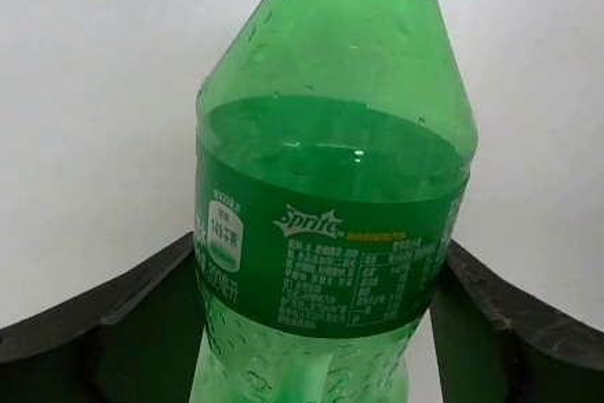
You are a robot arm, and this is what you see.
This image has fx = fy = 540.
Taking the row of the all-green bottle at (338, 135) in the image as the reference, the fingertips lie below it.
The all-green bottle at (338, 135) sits 2.4 inches from the gripper's fingertips.
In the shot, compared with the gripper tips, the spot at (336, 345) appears lower.
